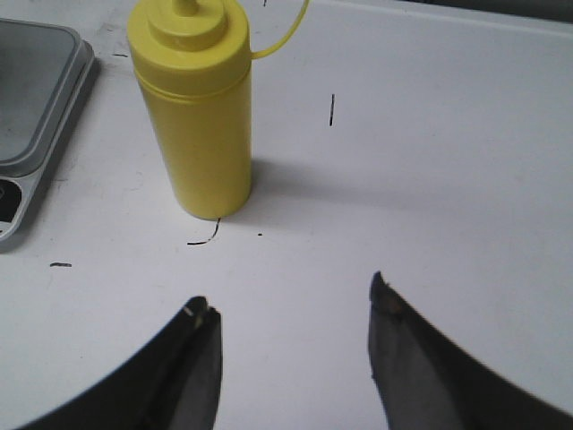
Question: Which way to the scale at pixel (48, 67) from the tool tip, left or right?
Answer: left

Question: Which direction along each gripper axis, and how far, to get the fingertips on the bottle at pixel (192, 55)? Round it.
Answer: left: 5 centimeters, up: 6 centimeters and forward: 13 centimeters

Question: From the end effector's own viewpoint, up or down to point at the scale at pixel (48, 67)?
Answer: up

